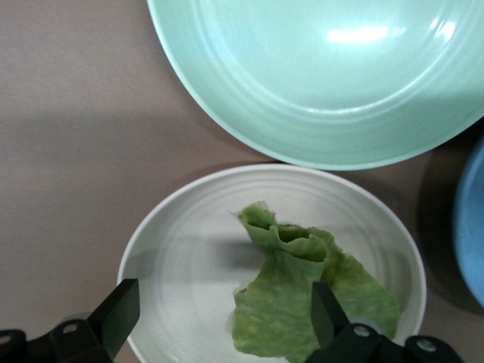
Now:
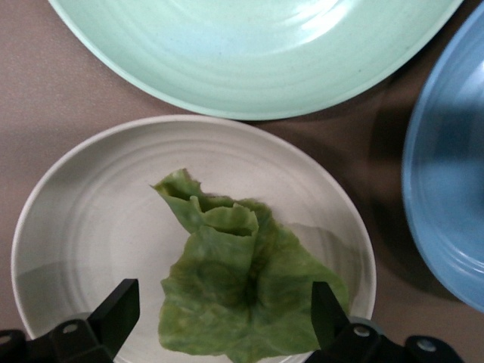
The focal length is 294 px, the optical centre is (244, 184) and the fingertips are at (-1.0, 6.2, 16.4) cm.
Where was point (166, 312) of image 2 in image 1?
[238, 320]
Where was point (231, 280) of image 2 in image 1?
[301, 296]
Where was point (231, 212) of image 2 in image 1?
[307, 242]
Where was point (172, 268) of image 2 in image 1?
[250, 285]
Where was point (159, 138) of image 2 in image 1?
[246, 177]
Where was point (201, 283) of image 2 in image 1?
[273, 297]
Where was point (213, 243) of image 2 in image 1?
[287, 265]
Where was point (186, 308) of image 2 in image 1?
[256, 317]
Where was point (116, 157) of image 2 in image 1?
[207, 192]
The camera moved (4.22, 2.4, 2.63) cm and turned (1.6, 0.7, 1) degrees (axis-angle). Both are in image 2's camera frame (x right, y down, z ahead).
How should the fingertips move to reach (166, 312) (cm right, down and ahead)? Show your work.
Match in image 1: (238, 320)
Lens distortion: small
With the camera's turn undone = (238, 320) rotated by (-1.6, -0.7, -1) degrees = (237, 330)
Disparity in x = 237 - 166 = 71 px
Pixels from centre = 237 - 244 = -7 px
Depth = (focal length * move right - pixels from centre * move ahead) / disparity = (294 * 4.22 - (-7) * 2.63) / 71 = (1240.68 - (-18.41)) / 71 = 1259.09 / 71 = 17.7 cm
Right of the camera = (x - centre x) * depth / focal length = (166 - 244) * 17.7 / 294 = -4.7 cm
Down from the camera = (y - centre y) * depth / focal length = (312 - 184) * 17.7 / 294 = 7.7 cm
From the fingertips = (right, down, depth) - fingertips = (-4.7, 7.7, 17.7) - (-1.0, 6.2, 16.4) = (-3.7, 1.5, 1.3) cm
Is that point where the fingertips would close? maybe
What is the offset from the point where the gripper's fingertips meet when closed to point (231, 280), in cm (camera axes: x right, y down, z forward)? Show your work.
Match in image 1: (301, 296)
Lens distortion: small
With the camera's turn undone = (301, 296) rotated by (-1.6, -0.7, -1) degrees = (300, 304)
Disparity in x = 300 - 231 = 69 px
Pixels from centre = 300 - 244 = 56 px
Depth = (focal length * move right - pixels from centre * move ahead) / disparity = (294 * 4.22 - 56 * 2.63) / 69 = (1240.68 - 147.28) / 69 = 1093.4 / 69 = 15.8 cm
Right of the camera = (x - centre x) * depth / focal length = (231 - 244) * 15.8 / 294 = -0.7 cm
Down from the camera = (y - centre y) * depth / focal length = (280 - 184) * 15.8 / 294 = 5.2 cm
From the fingertips = (right, down, depth) - fingertips = (-0.7, 5.2, 15.8) - (-1.0, 6.2, 16.4) = (0.3, -1.0, -0.6) cm
Is that point where the fingertips would close? maybe
